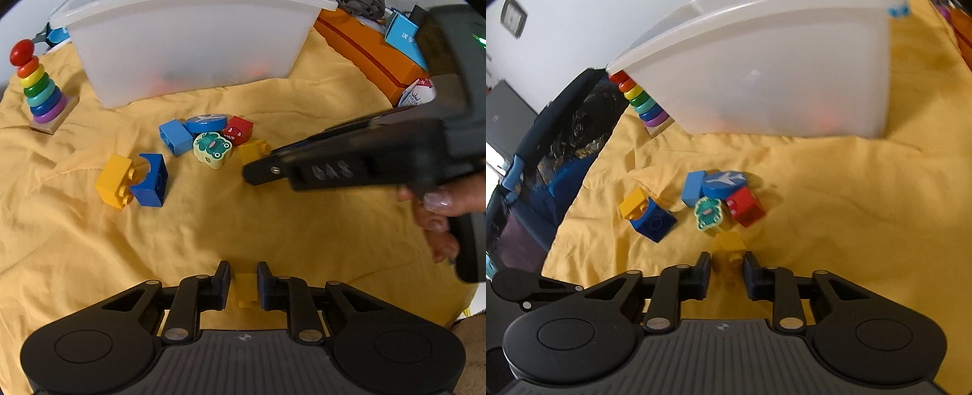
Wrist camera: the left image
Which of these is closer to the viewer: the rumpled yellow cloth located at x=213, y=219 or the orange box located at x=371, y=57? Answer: The nearer one is the rumpled yellow cloth.
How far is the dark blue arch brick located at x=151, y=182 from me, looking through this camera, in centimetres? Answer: Close to 14.6 centimetres.
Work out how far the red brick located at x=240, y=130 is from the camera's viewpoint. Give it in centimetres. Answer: About 18.7 centimetres.
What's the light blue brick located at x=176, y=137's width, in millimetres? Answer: Close to 22 millimetres.
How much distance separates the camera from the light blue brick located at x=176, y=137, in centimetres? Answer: Roughly 17.8 centimetres from the viewpoint.
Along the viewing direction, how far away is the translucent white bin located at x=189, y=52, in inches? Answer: It's roughly 6.7 inches from the lens.
